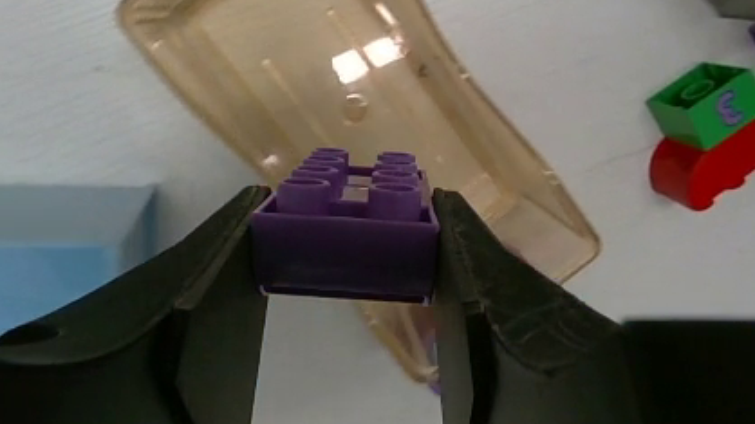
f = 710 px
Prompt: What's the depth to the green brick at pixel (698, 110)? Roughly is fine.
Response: 28 centimeters

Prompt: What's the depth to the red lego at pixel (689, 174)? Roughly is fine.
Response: 28 centimeters

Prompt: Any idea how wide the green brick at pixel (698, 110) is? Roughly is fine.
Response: 4 centimeters

